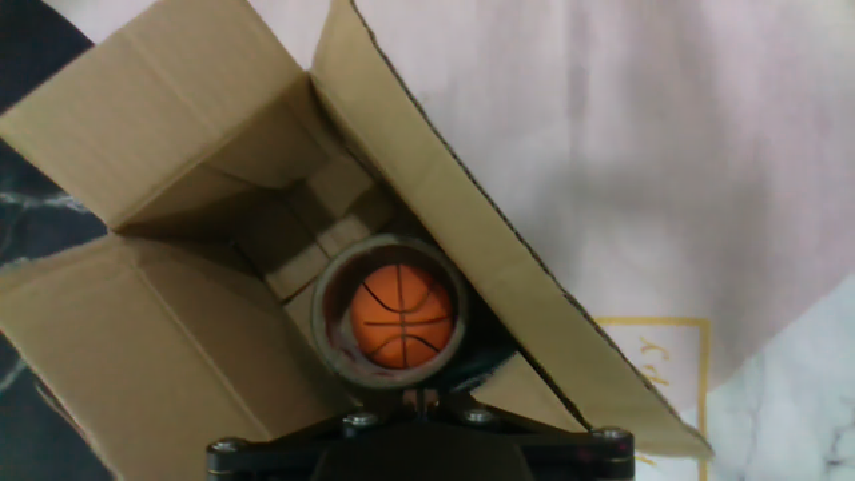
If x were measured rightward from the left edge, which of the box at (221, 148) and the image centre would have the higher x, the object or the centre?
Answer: the centre
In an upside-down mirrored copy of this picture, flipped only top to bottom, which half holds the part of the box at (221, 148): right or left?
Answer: left
